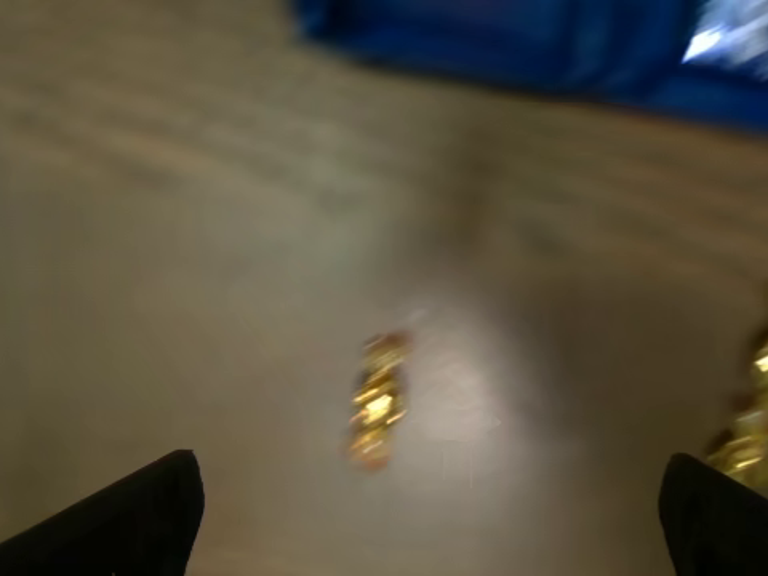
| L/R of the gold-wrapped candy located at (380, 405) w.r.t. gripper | Left. |
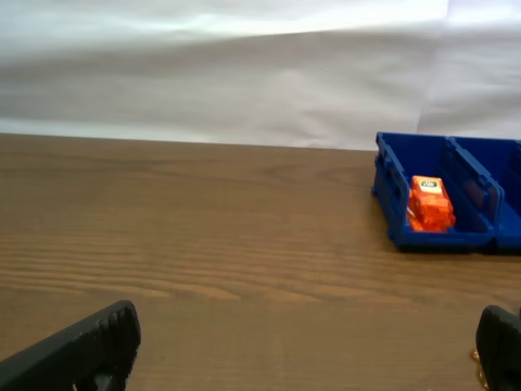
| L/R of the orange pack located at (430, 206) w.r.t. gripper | Right. |
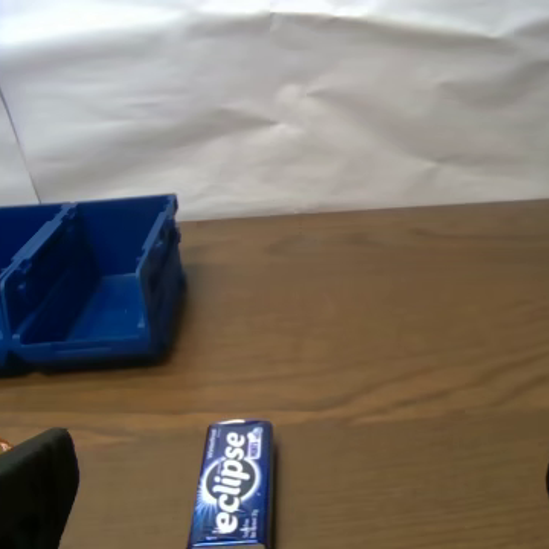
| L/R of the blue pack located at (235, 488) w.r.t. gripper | Left. |
